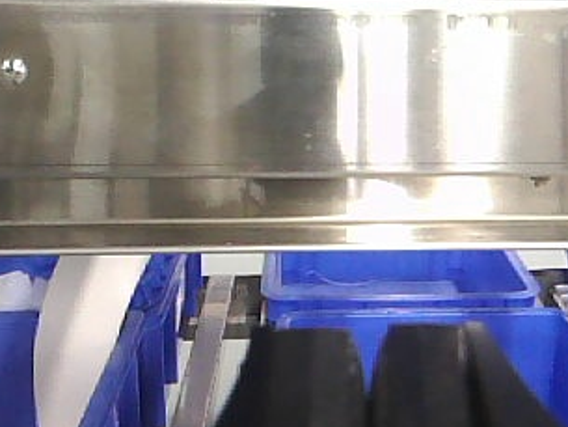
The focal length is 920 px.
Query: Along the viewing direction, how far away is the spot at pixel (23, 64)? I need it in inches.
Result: It's roughly 13.3 in from the lens.
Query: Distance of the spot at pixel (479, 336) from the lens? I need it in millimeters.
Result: 113 mm.
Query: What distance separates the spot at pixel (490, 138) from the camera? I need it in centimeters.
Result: 34.7 cm.
